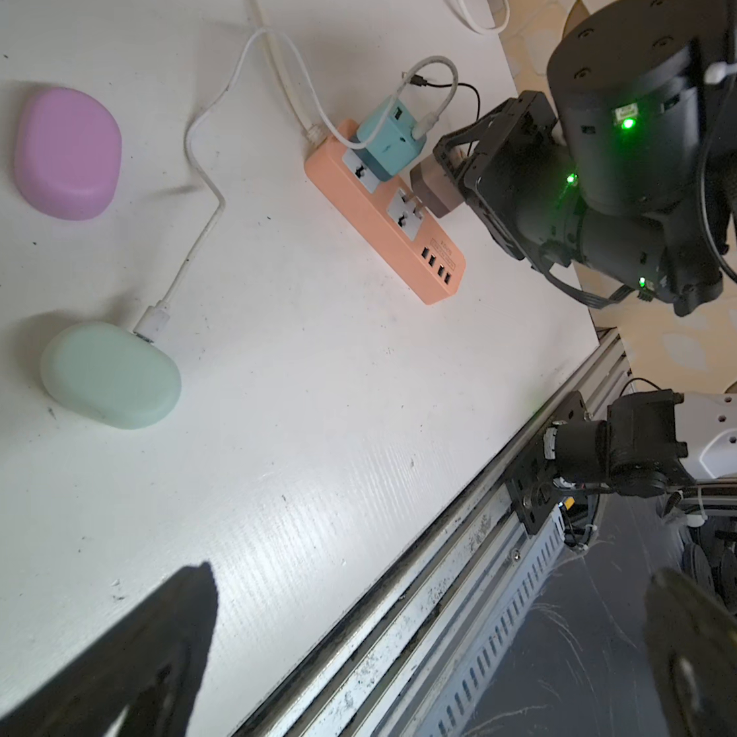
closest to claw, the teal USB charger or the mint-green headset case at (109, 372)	mint-green headset case
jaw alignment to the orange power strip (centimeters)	3.9 left and 0.8 up
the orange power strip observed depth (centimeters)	35.7
